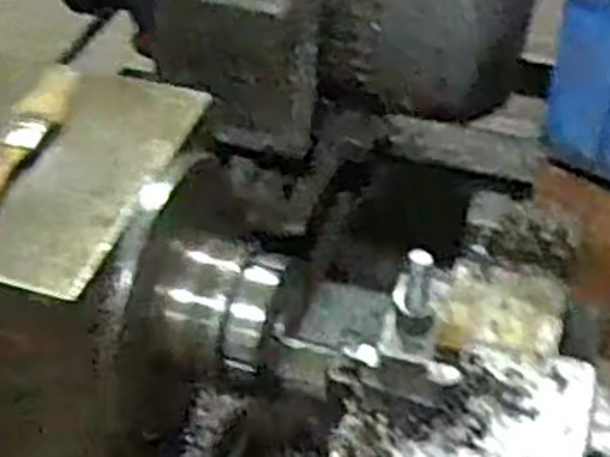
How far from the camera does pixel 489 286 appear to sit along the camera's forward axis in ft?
1.98

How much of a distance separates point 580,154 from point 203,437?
0.988ft

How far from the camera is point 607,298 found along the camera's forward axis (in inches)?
28.41

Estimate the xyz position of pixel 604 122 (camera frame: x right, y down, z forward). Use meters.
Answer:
(0.187, -0.066, 0.638)

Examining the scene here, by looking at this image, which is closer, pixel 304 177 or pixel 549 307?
pixel 549 307

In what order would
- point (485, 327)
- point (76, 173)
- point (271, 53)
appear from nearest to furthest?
1. point (76, 173)
2. point (485, 327)
3. point (271, 53)

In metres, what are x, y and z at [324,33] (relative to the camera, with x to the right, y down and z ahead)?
(0.014, -0.138, 0.714)

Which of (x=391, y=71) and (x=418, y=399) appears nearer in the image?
(x=418, y=399)

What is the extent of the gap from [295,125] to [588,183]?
201mm

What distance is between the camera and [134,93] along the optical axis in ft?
1.72

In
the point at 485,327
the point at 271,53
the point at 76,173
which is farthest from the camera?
the point at 271,53

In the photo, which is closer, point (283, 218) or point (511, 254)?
point (511, 254)

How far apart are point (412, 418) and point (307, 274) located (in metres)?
0.37

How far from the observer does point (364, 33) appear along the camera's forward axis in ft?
2.41

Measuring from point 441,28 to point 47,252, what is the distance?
388mm

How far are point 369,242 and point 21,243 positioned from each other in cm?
64.7

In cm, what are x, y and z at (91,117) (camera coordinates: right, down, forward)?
(-10.8, -5.6, 50.7)

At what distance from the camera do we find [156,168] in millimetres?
489

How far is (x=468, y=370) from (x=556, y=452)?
0.193ft

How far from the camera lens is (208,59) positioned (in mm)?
713

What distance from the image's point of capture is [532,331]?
0.59 metres

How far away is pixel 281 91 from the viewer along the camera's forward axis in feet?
2.27

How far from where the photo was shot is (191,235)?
0.70 metres
